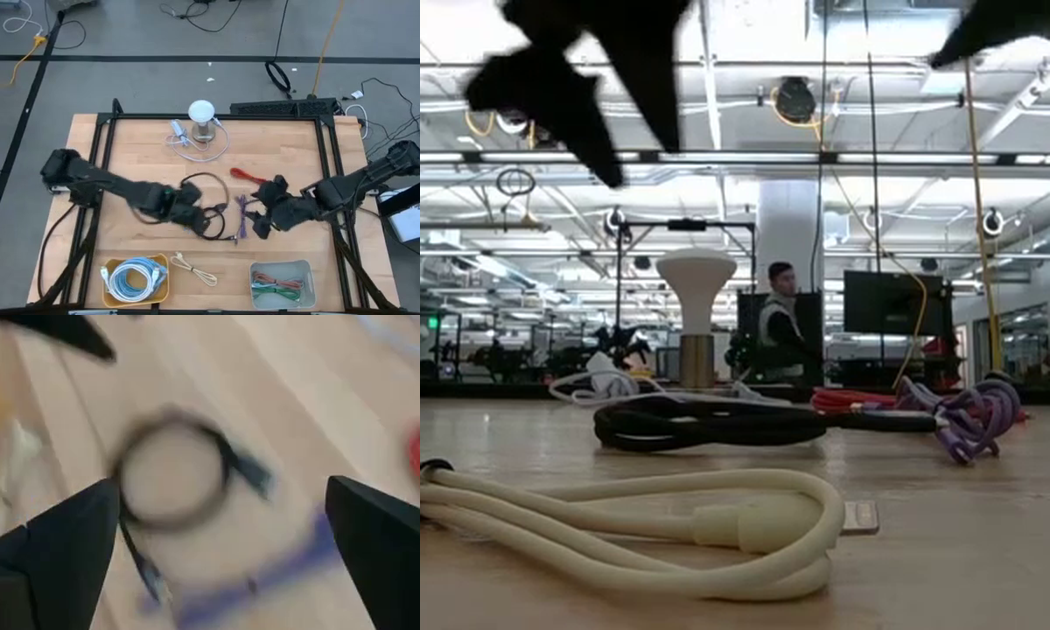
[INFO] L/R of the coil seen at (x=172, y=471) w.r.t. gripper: Left
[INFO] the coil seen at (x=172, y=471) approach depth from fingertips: 22 centimetres
